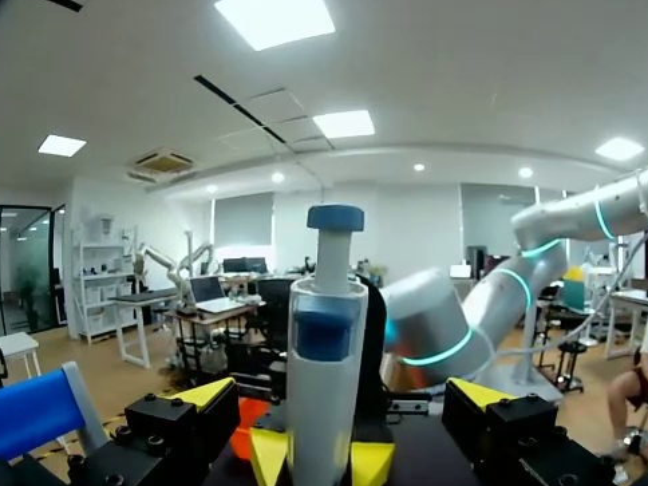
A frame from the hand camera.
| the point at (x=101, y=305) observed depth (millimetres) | 3238 |
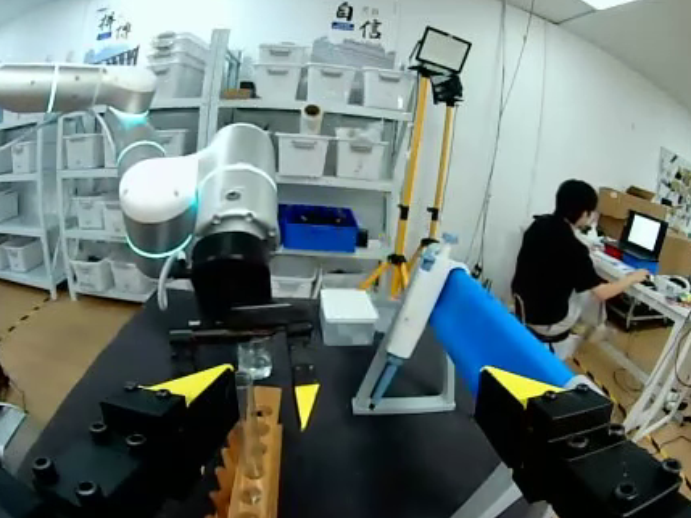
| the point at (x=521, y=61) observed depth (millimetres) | 2202 |
